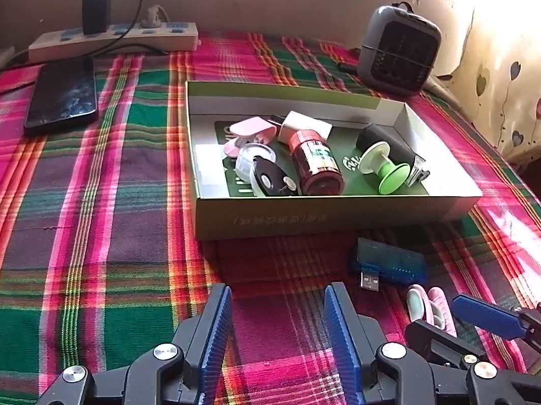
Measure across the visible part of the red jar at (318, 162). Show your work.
Actual span ≈ 2.6 cm
Opposite edges: (296, 169), (333, 158)
Span in pixels = √((333 - 296)² + (169 - 158)²) = 39 px
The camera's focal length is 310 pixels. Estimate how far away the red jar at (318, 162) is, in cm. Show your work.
Depth = focal length × actual span / span in pixels = 310 × 2.6 / 39 = 20.7 cm
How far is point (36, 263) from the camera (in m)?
0.14
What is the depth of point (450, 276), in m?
0.21
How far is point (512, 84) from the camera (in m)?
0.48
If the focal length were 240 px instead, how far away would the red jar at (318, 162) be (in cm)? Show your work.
Depth = focal length × actual span / span in pixels = 240 × 2.6 / 39 = 16.0 cm
